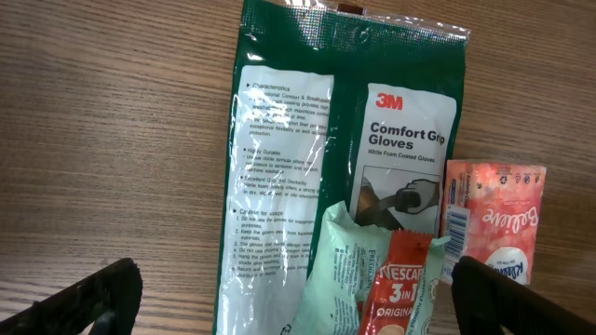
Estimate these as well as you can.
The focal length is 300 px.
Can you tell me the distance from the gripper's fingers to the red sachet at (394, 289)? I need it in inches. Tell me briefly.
Estimated at 2.3 inches.

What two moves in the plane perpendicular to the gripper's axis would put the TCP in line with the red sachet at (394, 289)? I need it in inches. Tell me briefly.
Move 1.7 inches right and 1.3 inches down.

